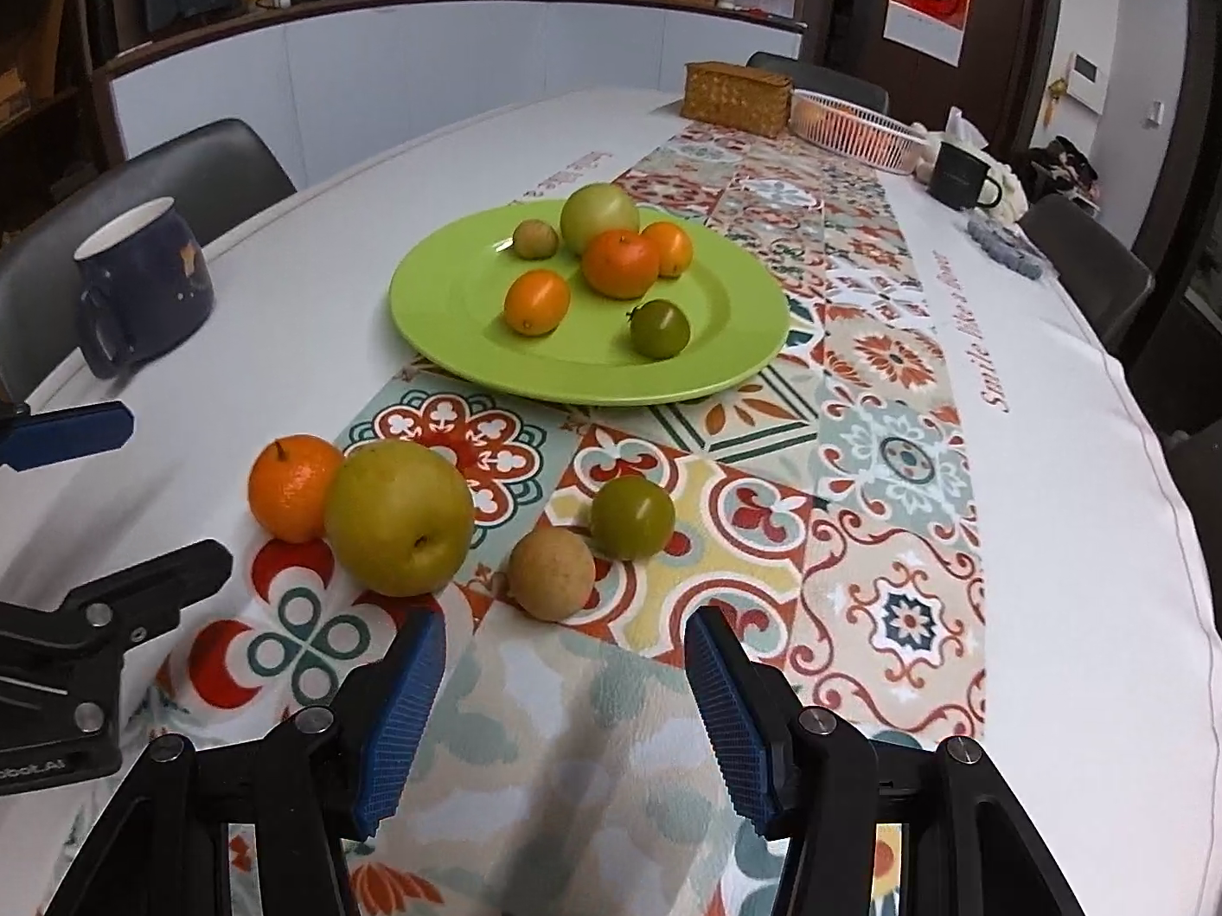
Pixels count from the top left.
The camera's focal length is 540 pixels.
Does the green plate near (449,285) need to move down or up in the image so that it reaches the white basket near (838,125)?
up
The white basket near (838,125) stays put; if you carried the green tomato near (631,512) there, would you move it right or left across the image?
right
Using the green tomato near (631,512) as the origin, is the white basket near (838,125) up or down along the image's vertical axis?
up
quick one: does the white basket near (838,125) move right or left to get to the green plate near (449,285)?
left
